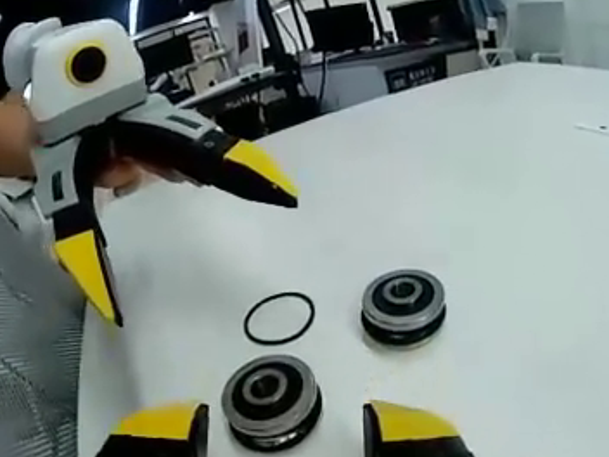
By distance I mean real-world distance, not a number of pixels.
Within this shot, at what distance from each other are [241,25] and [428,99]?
542 millimetres

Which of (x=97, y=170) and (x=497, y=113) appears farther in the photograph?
(x=497, y=113)

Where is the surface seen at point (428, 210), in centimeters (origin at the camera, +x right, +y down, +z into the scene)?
(9.8, -1.4, 28.0)

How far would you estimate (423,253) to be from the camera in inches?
9.12

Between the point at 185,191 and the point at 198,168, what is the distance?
311mm

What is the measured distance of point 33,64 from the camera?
0.488ft

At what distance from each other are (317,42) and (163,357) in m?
2.606

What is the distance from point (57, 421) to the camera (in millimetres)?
169

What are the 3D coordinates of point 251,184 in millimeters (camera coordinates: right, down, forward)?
(-29, -24, 198)

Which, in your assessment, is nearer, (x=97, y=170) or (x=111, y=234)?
(x=97, y=170)

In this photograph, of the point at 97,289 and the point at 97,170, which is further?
the point at 97,170

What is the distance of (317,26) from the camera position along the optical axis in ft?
7.658

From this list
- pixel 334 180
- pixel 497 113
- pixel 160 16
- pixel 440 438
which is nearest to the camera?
pixel 440 438

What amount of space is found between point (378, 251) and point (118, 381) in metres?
0.189

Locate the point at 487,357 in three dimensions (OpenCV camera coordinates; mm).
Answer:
(85, 58, 147)

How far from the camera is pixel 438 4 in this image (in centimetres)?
228.5

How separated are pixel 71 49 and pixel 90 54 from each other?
0.013m

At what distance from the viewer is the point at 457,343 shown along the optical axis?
0.526 ft

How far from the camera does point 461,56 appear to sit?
1.963 m

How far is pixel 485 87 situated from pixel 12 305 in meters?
0.827

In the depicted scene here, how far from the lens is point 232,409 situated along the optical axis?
13.7 centimetres

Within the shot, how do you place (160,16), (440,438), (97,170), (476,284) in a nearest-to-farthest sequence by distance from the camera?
(440,438) < (476,284) < (97,170) < (160,16)

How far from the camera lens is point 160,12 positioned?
4.247 m
